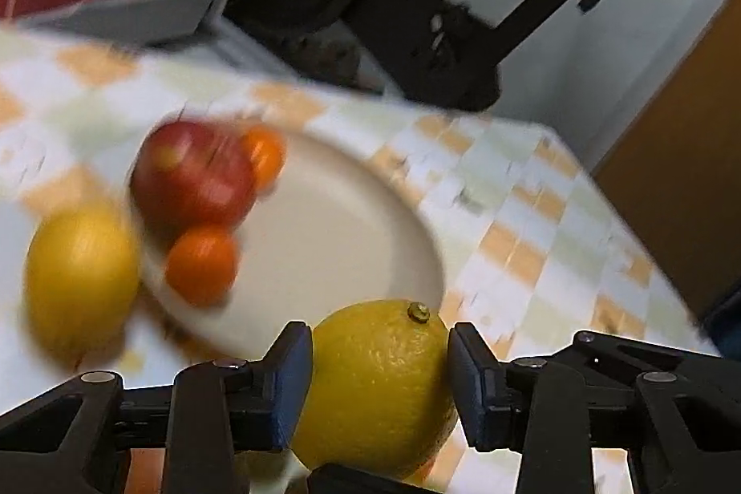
[request] Need the closer of the beige plate and the apple to the camera.
[reply] apple
[request] Let me know whether the apple exceeds 1.5 inches in width.
[reply] yes
